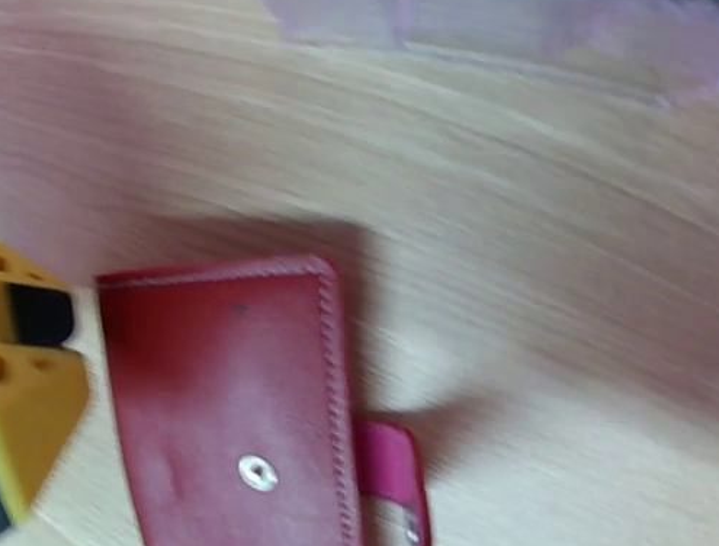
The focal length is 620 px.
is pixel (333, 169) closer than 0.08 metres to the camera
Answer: no
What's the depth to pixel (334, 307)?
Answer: 0.137 metres
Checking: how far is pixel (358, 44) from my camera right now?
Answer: 0.140 metres
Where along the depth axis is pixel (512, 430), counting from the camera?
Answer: 0.137 metres
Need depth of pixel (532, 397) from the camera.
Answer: 0.135 metres
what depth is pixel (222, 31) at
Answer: 0.154 metres
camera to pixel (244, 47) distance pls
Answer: 0.152 metres
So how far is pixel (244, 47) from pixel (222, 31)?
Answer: 0.010 metres
